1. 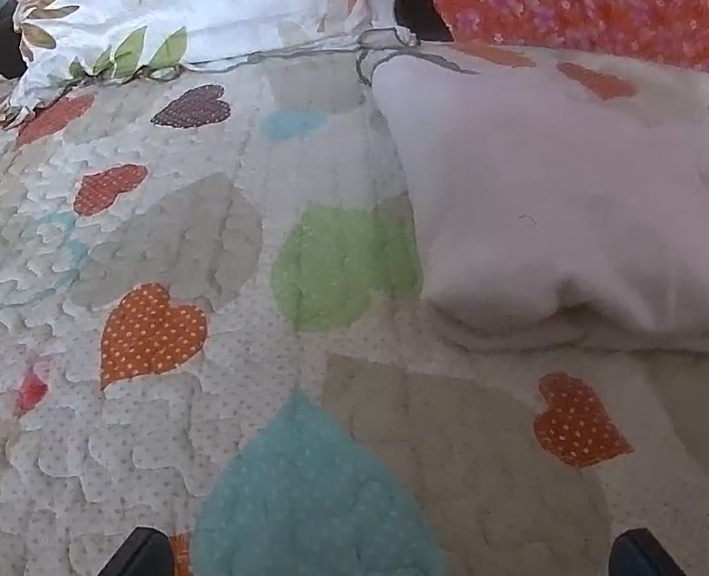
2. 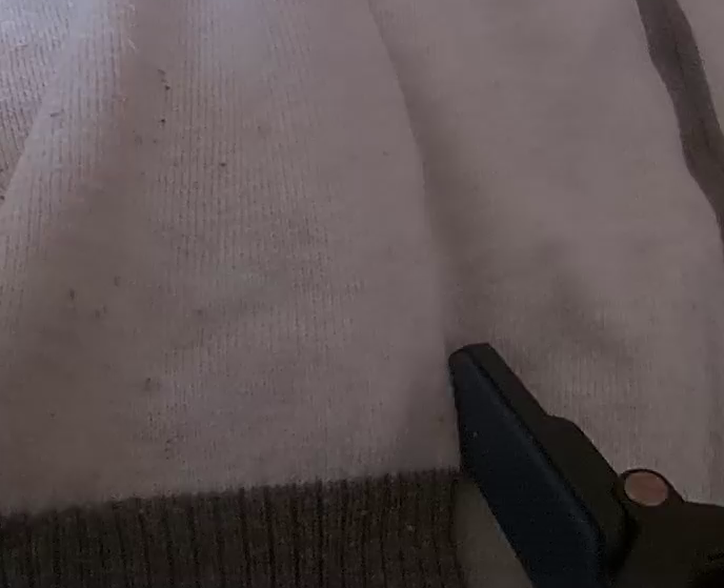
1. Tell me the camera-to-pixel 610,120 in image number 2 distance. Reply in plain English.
About 14.3 centimetres from the camera.
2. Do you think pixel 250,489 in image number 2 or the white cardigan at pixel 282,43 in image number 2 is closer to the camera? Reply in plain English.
Pixel 250,489 in image number 2 is in front.
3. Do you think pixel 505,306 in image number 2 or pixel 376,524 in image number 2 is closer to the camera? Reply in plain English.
pixel 376,524 in image number 2
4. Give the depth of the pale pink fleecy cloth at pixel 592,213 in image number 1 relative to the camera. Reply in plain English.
It's 20.3 centimetres away.
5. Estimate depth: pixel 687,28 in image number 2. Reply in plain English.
Looks like 16.0 centimetres.
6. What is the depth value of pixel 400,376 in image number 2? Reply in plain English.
Depth: 10.7 centimetres.
